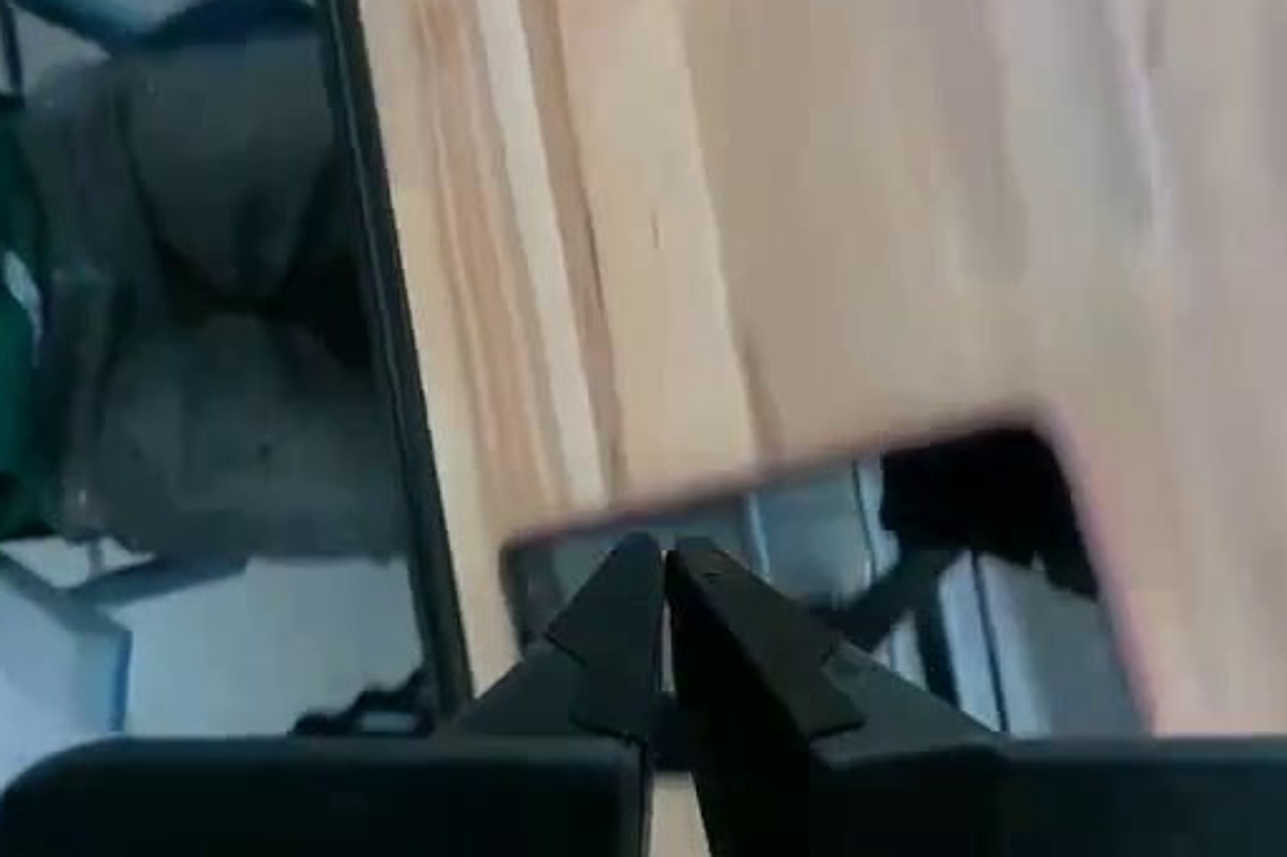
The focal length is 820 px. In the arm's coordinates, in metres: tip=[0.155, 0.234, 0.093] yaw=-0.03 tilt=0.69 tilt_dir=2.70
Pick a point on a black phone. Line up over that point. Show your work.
Black phone: pixel (938, 579)
Spot straight below the gripper: (916, 482)
Offset right in the picture ≈ 0.007 m
Offset up in the picture ≈ -0.022 m
Picture right, in the arm's axes = (cos(yaw), sin(yaw)) = (cos(-0.03), sin(-0.03)) = (1.000, -0.030)
Picture up, in the arm's axes = (-sin(yaw), cos(yaw)) = (0.030, 1.000)
Move = offset right × picture right + offset up × picture up = 0.007 × (1.000, -0.030) + (-0.022) × (0.030, 1.000) = (0.006, -0.022) m
Goal = tip + move = (0.155, 0.234) + (0.006, -0.022) = (0.161, 0.212) m
Length of the move = √(0.006² + (-0.022)²) = 0.023 m
Lined up before moving (within 0.02 m)? 0.023 ≥ 0.02, so no
